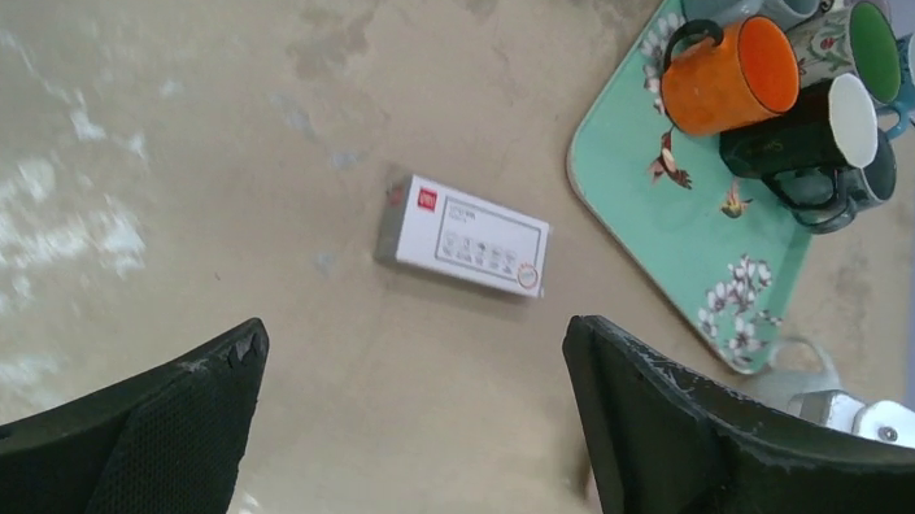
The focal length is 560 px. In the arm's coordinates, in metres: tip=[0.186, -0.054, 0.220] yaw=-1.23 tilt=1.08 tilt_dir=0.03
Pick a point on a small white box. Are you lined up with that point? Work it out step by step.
Small white box: at (451, 232)
Spot straight below the gripper: (264, 329)
Gap right in the picture ≈ 0.105 m
Gap up in the picture ≈ 0.062 m
Picture right, in the arm's axes = (cos(yaw), sin(yaw)) = (cos(-1.23), sin(-1.23)) = (0.334, -0.942)
Picture up, in the arm's axes = (-sin(yaw), cos(yaw)) = (0.942, 0.334)
Move = gap right · picture right + gap up · picture up = 0.105 · (0.334, -0.942) + 0.062 · (0.942, 0.334) = (0.093, -0.078) m
New position = tip + move = (0.186, -0.054) + (0.093, -0.078) = (0.279, -0.132) m
Distance to move = √(0.093² + (-0.078)²) = 0.121 m
Lined up (within 0.02 m)? 0.121 ≥ 0.02, so no
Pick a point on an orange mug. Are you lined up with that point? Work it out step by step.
Orange mug: at (730, 86)
Spot straight below the gripper: (264, 329)
Gap right in the picture ≈ 0.345 m
Gap up in the picture ≈ 0.200 m
Picture right, in the arm's axes = (cos(yaw), sin(yaw)) = (cos(-1.23), sin(-1.23)) = (0.334, -0.942)
Picture up, in the arm's axes = (-sin(yaw), cos(yaw)) = (0.942, 0.334)
Move = gap right · picture right + gap up · picture up = 0.345 · (0.334, -0.942) + 0.200 · (0.942, 0.334) = (0.304, -0.258) m
New position = tip + move = (0.186, -0.054) + (0.304, -0.258) = (0.490, -0.312) m
Distance to move = √(0.304² + (-0.258)²) = 0.399 m
Lined up (within 0.02 m)? 0.399 ≥ 0.02, so no
